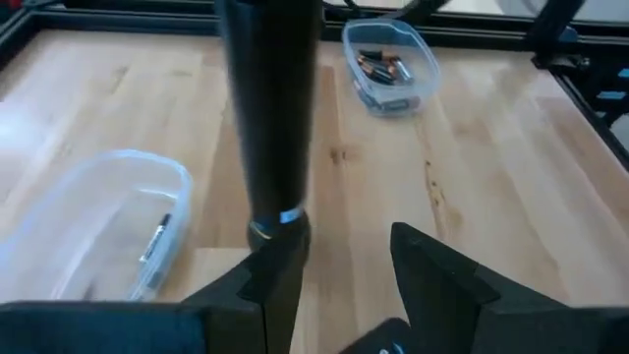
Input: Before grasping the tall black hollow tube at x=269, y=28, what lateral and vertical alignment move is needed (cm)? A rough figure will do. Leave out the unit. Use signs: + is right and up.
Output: -3, 7
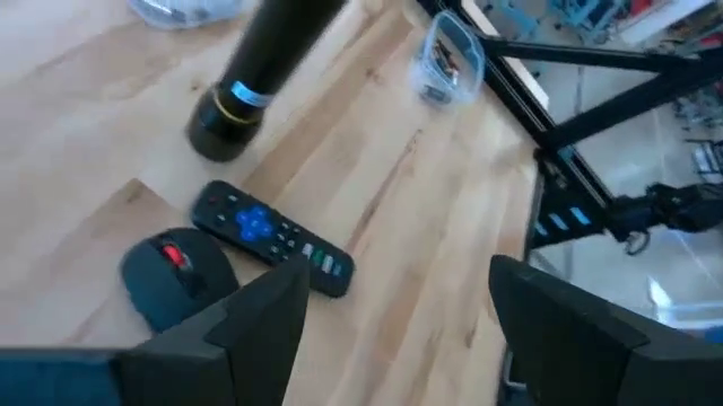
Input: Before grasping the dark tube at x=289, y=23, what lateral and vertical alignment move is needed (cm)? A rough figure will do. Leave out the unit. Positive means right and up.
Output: -5, 8
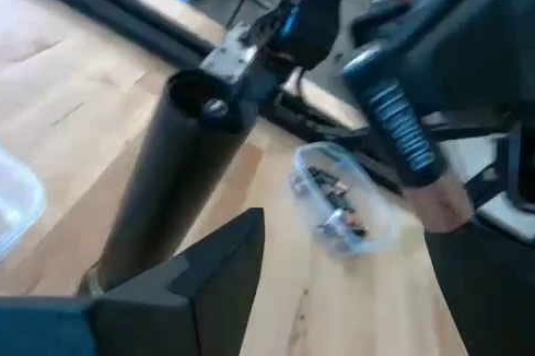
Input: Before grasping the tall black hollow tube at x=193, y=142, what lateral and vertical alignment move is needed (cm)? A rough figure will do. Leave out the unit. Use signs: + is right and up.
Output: -6, 2
